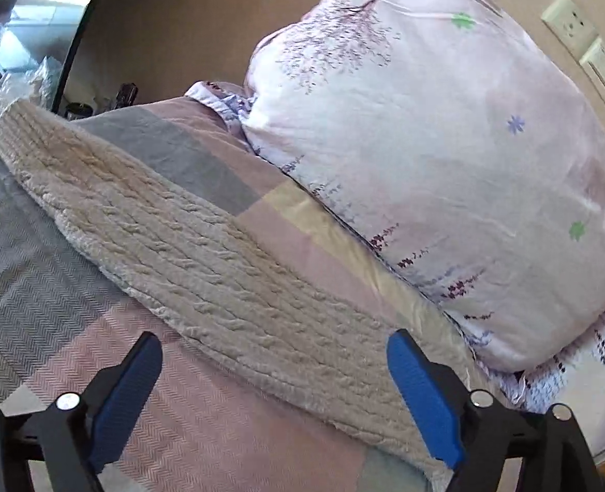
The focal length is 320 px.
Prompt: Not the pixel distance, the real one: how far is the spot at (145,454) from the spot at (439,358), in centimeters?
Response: 28.8 centimeters

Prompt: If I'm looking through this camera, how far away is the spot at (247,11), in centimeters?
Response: 39.9 centimeters

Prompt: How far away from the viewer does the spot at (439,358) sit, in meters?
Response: 0.296 meters

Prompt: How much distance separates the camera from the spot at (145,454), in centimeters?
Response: 10.0 centimeters

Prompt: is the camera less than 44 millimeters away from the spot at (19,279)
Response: no

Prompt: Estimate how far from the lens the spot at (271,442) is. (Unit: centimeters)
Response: 14.2 centimeters

